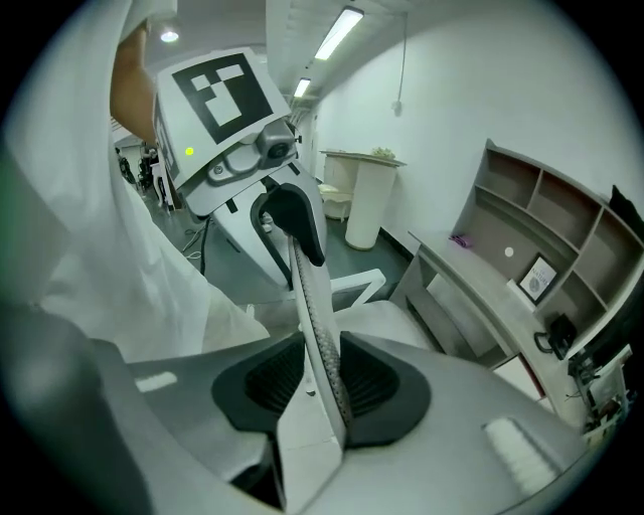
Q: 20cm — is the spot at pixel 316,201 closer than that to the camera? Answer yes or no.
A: Yes.
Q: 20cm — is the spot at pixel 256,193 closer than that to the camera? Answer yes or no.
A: Yes.
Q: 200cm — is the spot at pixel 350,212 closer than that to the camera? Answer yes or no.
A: Yes.
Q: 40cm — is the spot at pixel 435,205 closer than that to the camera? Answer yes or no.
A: No.
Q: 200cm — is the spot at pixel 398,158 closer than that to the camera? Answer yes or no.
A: Yes.
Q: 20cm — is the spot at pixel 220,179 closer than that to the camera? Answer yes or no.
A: Yes.
